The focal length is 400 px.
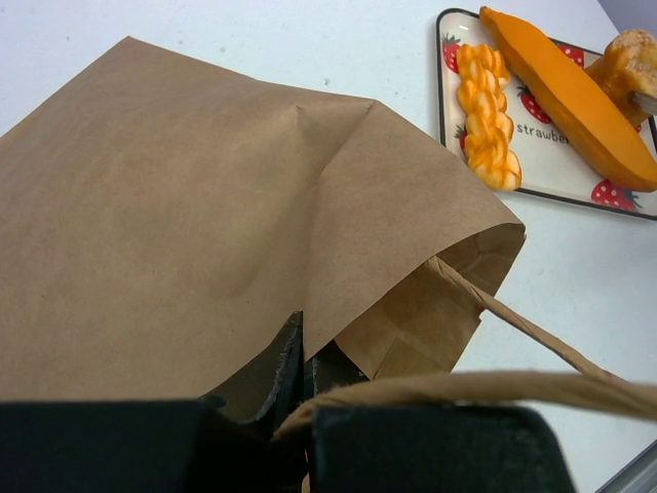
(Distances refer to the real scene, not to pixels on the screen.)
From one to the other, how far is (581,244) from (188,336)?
46.4 centimetres

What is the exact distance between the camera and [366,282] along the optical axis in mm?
121

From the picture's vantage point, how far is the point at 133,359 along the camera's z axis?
26.4 centimetres

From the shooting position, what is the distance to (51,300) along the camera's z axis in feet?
0.89

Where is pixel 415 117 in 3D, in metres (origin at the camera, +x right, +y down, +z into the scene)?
(0.097, -0.159, 0.480)

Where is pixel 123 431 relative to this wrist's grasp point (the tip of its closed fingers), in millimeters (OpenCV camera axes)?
(-9, -10, -116)

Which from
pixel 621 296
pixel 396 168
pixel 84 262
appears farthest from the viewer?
pixel 621 296

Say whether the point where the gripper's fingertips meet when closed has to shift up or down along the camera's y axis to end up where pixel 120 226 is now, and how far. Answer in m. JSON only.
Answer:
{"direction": "up", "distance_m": 0.041}

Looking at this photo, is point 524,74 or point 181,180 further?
point 524,74

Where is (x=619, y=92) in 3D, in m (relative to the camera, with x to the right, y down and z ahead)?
(0.366, -0.201, 0.509)

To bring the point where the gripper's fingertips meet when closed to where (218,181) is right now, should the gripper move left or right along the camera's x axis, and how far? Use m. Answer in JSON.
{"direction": "left", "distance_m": 0.074}

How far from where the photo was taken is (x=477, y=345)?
411mm

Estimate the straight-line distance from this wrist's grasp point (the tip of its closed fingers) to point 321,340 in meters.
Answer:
0.04

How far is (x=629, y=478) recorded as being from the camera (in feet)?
1.34

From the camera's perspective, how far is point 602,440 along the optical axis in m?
0.42

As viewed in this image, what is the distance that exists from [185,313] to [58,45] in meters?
0.32

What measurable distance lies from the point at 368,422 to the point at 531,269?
0.48 meters

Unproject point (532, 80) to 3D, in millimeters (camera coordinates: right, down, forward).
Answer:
(257, -220, 516)

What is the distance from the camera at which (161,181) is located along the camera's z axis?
0.943 feet

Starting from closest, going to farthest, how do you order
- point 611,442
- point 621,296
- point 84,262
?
point 84,262
point 611,442
point 621,296

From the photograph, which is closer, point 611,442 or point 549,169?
point 611,442

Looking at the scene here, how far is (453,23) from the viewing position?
53.7cm

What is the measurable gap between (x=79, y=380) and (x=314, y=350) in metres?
0.23

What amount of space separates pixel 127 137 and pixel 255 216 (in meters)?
0.12

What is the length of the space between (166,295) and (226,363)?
63 millimetres

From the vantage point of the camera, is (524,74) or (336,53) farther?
(524,74)

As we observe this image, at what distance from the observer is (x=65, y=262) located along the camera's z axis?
0.28 meters
